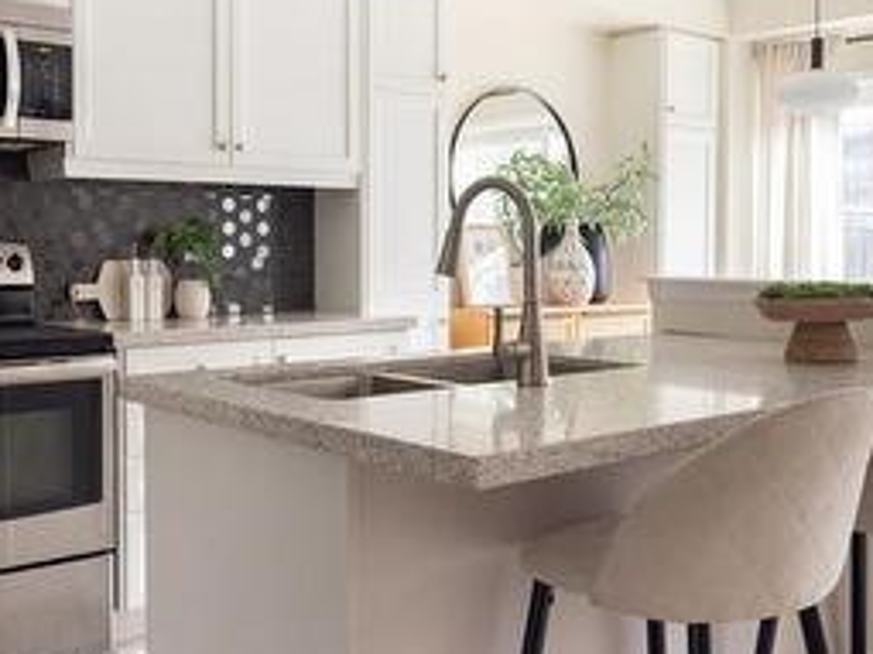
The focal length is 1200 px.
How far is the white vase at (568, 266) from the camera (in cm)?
517.6
